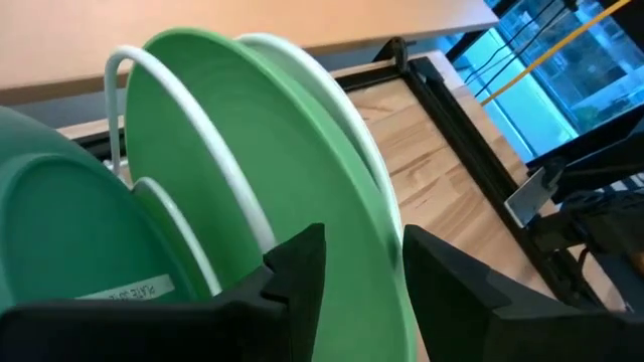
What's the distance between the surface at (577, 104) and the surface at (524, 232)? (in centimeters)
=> 270.2 centimeters
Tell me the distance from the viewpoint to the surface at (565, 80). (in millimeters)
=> 2586 millimeters
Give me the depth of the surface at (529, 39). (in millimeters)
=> 2426 millimeters
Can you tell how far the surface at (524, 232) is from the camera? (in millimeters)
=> 541 millimeters
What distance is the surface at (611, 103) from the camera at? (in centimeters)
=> 239.5 centimeters
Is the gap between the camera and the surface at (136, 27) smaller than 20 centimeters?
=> no
